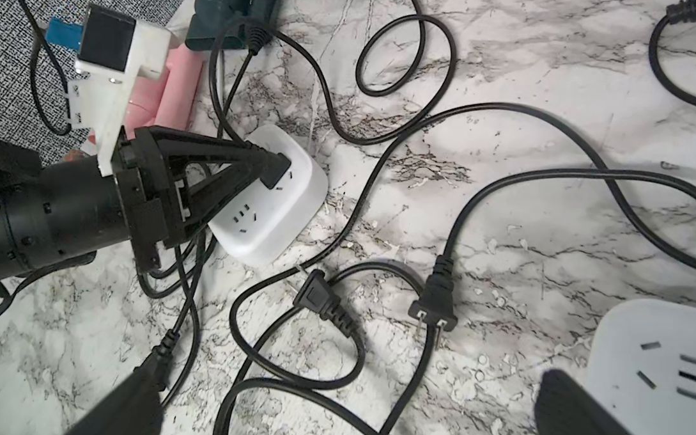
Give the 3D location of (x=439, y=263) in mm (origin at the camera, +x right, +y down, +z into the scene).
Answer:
(59, 26, 283)

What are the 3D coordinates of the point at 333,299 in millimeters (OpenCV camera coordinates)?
(-10, 50, 304)

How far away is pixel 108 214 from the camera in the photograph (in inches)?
10.01

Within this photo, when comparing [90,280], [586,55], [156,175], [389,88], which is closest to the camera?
[156,175]

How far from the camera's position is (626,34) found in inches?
11.42

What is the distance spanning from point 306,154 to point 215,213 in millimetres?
81

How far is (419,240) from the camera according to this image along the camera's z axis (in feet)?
1.010

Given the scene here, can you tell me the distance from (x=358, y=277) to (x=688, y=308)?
0.189 meters

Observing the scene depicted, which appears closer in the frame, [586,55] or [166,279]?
[586,55]

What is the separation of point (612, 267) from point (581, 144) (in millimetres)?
74

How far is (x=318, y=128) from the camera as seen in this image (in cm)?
40.0

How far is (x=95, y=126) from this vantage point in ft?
0.802

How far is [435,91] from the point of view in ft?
1.151

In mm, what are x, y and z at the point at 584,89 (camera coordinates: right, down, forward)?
(165, -84, 290)

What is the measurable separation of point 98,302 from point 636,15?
531mm

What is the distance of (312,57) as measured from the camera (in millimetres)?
447

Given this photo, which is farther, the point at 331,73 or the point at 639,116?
the point at 331,73

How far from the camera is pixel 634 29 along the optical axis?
11.38 inches

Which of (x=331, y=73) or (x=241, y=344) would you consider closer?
(x=241, y=344)

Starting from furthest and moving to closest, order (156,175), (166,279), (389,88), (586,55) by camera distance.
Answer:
(166,279) → (389,88) → (586,55) → (156,175)

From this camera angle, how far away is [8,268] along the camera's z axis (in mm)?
243

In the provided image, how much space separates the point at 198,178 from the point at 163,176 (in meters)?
0.054
